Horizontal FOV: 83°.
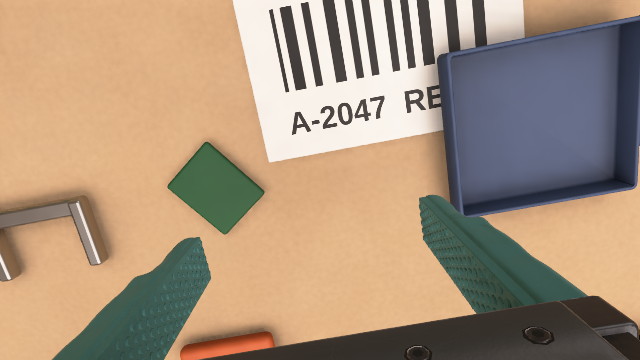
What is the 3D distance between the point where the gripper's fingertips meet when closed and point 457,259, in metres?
0.07

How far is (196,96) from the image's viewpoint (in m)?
0.27

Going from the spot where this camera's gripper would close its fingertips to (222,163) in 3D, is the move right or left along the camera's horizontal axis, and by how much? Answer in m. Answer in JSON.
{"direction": "left", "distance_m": 0.071}

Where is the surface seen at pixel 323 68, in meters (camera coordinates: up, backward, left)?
(0.081, -0.262, -0.003)

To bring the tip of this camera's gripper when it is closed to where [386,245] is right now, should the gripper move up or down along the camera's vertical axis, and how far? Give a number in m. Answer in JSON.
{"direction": "down", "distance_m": 0.024}

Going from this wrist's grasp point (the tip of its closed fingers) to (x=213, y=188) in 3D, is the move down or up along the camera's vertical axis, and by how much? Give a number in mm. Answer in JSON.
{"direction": "up", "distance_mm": 23}

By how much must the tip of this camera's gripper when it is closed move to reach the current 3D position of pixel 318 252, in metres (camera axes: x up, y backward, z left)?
(-0.030, -0.115, -0.003)

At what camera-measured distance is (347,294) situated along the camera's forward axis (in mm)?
308

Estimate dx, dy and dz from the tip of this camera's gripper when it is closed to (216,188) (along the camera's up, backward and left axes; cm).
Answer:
(2.3, -9.7, 7.7)

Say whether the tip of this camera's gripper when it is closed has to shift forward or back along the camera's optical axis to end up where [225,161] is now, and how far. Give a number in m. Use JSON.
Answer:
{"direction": "forward", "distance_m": 0.092}

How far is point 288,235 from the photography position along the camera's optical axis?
29.5cm

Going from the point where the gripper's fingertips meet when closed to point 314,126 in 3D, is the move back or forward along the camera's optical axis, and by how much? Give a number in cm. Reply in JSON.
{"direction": "forward", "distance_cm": 8.9}

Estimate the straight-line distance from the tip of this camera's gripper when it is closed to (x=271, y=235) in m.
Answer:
0.12

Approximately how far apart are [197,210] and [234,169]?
0.04 m

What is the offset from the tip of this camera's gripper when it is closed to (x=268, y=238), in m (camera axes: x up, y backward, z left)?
(-0.018, -0.112, 0.038)

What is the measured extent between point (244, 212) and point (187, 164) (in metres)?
0.06

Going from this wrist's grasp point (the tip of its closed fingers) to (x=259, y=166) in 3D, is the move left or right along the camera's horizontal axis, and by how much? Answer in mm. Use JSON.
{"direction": "left", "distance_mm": 43}

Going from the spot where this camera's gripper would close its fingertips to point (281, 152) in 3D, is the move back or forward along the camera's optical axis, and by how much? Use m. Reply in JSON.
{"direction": "forward", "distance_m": 0.093}

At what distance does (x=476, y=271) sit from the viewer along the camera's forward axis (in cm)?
11.5

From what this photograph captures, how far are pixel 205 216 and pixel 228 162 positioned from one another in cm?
4.8
